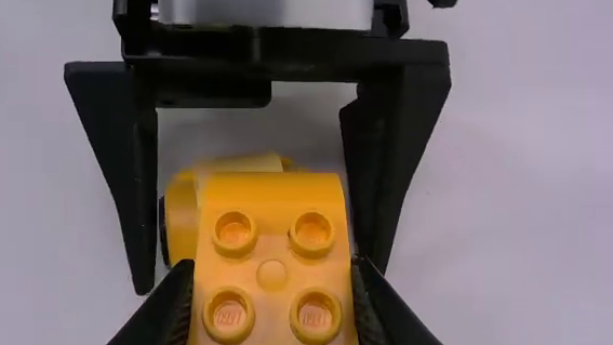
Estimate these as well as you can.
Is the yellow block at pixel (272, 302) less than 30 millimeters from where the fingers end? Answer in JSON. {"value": true}
